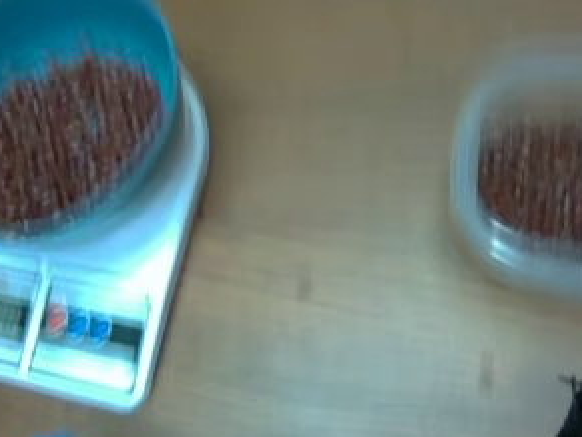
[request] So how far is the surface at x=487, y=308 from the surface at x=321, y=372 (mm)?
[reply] About 98 mm.
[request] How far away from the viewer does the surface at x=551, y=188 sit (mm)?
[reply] About 343 mm.
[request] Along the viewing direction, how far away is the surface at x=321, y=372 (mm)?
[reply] About 370 mm.
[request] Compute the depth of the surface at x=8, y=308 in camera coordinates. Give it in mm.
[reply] About 388 mm.
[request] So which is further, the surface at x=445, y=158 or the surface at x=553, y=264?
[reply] The surface at x=445, y=158.
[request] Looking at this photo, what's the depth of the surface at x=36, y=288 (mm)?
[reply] About 388 mm.
